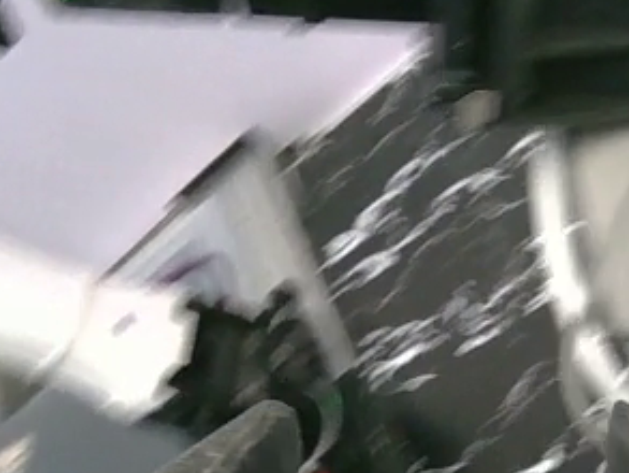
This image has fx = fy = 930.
(1) How far apart are the surface at (275, 39) and the surface at (134, 355) in real space, point to point? Answer in a sentence.
Solution: The surface at (275, 39) and the surface at (134, 355) sit about 37.4 cm from each other.
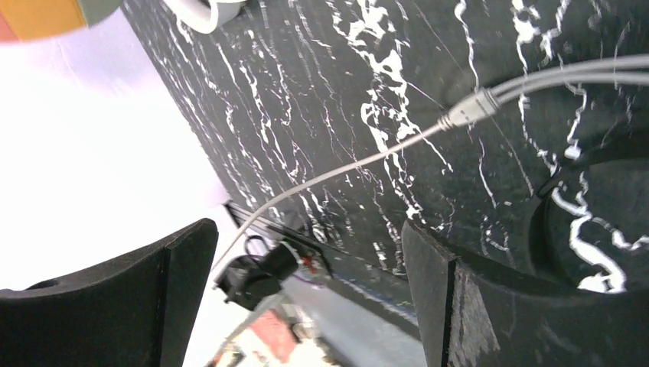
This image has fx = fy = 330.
(2) How far apart are the surface at (28, 284) and the surface at (556, 206) in real space, point to point? Answer in a sentence.
Solution: The surface at (28, 284) and the surface at (556, 206) sit about 87.6 cm from each other.
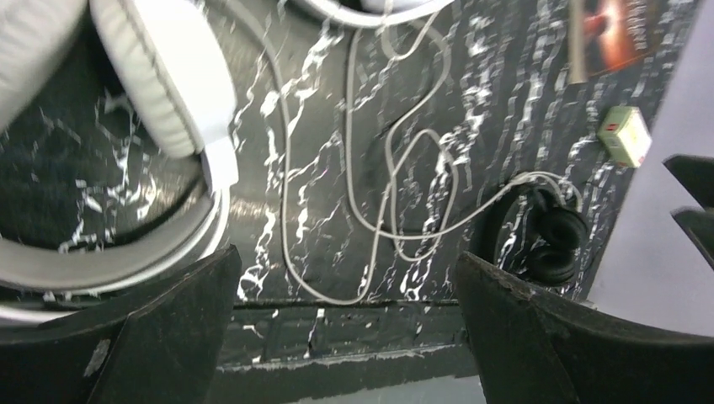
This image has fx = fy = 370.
(3) How far apart are the surface at (387, 207) and the surface at (666, 299) in real space, point to point? Answer in a sentence.
Solution: The surface at (387, 207) and the surface at (666, 299) sit about 63.6 cm from each other.
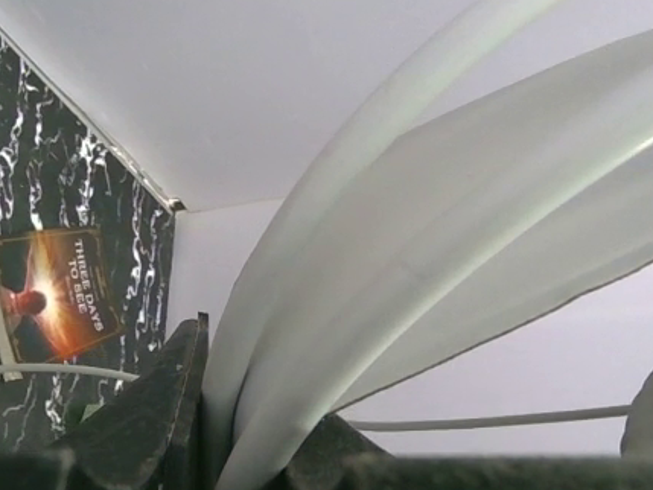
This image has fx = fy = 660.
(4) How far apart are the surface at (8, 15) and the surface at (264, 454) in real space, point to point? Answer in a sentence.
Solution: The surface at (8, 15) and the surface at (264, 454) sit about 74.8 cm from each other.
